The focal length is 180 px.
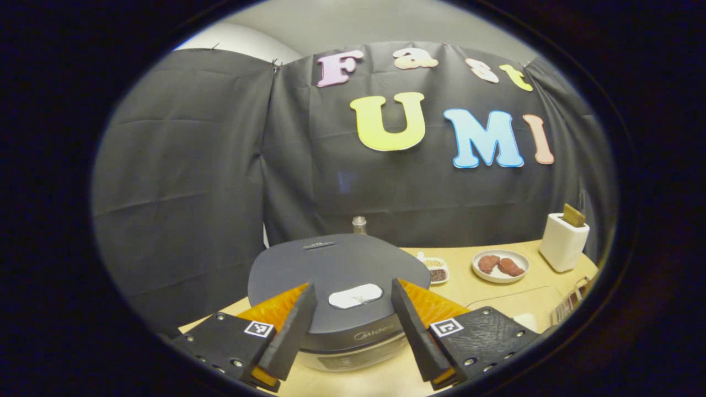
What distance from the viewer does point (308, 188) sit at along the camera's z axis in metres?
0.890

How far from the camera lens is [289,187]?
3.023ft

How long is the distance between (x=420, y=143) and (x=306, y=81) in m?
0.831

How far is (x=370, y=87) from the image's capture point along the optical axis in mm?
741

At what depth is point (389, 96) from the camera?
0.714 metres

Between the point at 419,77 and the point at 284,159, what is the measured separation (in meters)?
0.892

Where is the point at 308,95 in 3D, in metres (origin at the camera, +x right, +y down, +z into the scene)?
(-0.258, -0.713, 0.852)

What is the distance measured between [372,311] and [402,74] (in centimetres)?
106.1

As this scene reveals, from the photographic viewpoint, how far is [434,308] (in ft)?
0.297

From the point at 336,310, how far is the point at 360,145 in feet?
2.515

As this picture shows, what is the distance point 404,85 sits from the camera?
0.682 meters

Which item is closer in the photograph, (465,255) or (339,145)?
(465,255)

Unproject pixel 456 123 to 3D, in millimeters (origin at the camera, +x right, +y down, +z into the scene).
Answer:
(478, -397, 628)

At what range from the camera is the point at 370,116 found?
29.33 inches

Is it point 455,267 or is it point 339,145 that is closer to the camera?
point 455,267

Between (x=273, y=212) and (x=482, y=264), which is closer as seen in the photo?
(x=482, y=264)

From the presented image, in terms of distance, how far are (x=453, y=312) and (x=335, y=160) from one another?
0.817 metres

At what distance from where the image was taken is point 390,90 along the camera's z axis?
2.326 feet

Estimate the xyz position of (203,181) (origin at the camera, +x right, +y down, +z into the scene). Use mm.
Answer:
(-716, -107, 623)

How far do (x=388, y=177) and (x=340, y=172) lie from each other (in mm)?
230

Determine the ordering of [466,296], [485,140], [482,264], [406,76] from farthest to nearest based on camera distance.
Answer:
1. [406,76]
2. [485,140]
3. [482,264]
4. [466,296]

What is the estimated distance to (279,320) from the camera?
84 millimetres

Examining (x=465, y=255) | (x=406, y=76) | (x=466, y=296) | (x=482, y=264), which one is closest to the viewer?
(x=466, y=296)
